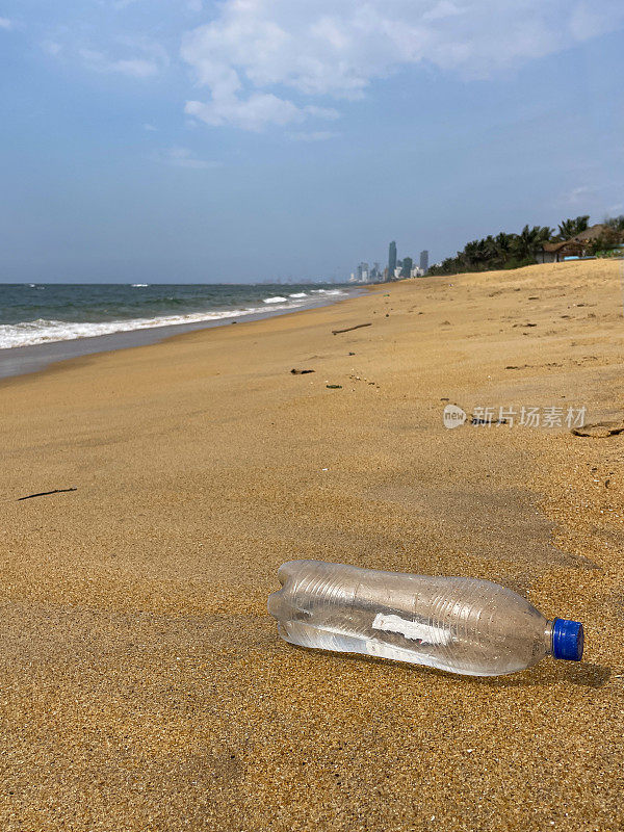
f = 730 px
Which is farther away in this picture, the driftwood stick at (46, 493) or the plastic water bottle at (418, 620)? The driftwood stick lies farther out.
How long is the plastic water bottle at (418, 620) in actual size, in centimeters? I'd put the plastic water bottle at (418, 620) at 25 centimeters.
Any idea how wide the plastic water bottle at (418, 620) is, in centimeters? It's about 7 centimeters across.
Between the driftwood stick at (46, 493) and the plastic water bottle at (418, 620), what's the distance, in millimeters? Roughly 584 millimeters in a straight line.
